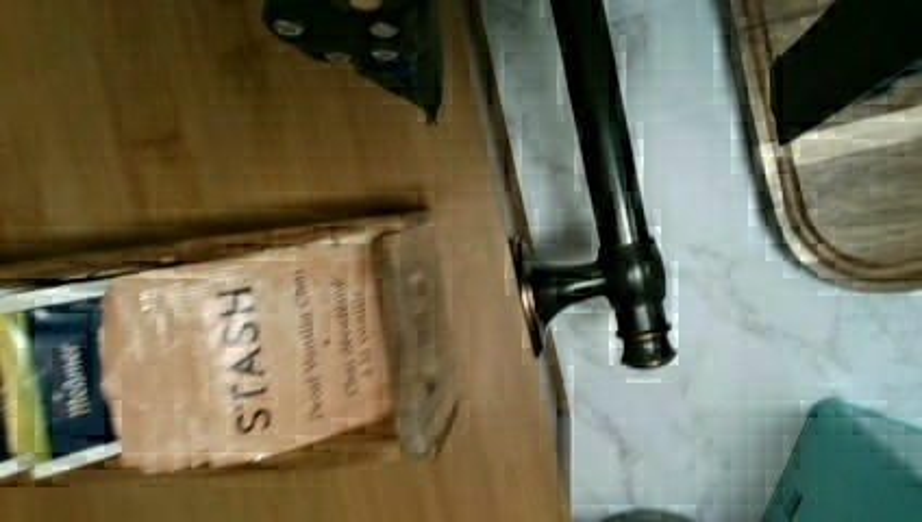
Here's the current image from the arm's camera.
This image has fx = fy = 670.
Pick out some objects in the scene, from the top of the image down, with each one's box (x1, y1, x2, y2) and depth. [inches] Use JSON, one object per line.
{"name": "wooden tray", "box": [728, 0, 922, 291], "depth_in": 13.4}
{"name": "wooden tray", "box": [0, 213, 457, 470], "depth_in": 8.2}
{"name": "dark blue tea packet", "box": [28, 298, 115, 457], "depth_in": 8.7}
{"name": "teal object", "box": [763, 398, 922, 522], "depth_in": 12.6}

